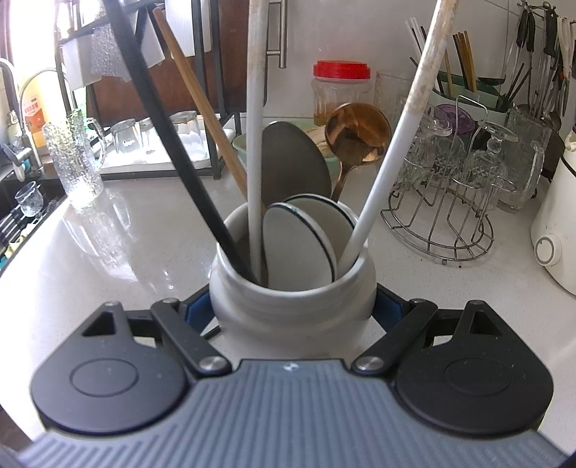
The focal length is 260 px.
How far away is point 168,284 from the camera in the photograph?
245 mm

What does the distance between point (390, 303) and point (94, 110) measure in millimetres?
592

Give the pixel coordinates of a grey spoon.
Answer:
(293, 162)

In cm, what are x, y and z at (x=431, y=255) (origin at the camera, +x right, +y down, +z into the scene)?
(15.7, 3.8, 27.1)

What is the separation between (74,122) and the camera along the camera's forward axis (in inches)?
12.10

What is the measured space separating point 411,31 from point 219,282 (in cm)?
41.1

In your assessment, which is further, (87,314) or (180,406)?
(87,314)

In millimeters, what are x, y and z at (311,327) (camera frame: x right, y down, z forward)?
(7, 37, 89)

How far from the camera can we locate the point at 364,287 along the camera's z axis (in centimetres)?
9.8

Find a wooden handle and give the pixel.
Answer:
(202, 104)

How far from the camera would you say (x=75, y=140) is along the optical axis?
0.316m

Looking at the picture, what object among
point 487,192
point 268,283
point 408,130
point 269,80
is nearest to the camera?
point 408,130

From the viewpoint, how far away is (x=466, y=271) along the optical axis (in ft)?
0.820

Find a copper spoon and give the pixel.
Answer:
(358, 133)

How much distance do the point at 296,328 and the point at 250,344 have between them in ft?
0.072

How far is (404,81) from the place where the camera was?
0.394 m

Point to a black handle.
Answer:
[158, 122]

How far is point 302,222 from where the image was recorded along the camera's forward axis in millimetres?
94

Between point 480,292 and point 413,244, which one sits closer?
point 480,292

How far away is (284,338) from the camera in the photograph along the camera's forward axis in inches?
3.51

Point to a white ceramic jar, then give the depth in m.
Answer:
[292, 313], 0.086 m

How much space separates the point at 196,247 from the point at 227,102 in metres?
0.258
